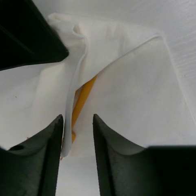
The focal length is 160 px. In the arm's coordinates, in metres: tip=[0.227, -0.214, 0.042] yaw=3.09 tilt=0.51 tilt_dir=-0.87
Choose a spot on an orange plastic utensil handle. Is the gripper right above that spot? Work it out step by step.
Orange plastic utensil handle: pixel (84, 94)
Going straight down, the gripper lands at: (88, 100)
Gap right in the picture ≈ -0.004 m
Gap up in the picture ≈ 0.008 m
Picture right, in the arm's axes = (cos(yaw), sin(yaw)) = (cos(3.09), sin(3.09)) = (-0.999, 0.052)
Picture up, in the arm's axes = (-sin(yaw), cos(yaw)) = (-0.052, -0.999)
Move = gap right × picture right + gap up × picture up = -0.004 × (-0.999, 0.052) + 0.008 × (-0.052, -0.999) = (0.004, -0.008) m
Target = tip + move = (0.227, -0.214) + (0.004, -0.008) = (0.231, -0.222) m
Distance to move = √(0.004² + (-0.008)²) = 0.009 m
Lined up (within 0.02 m)? 0.009 < 0.02, so yes
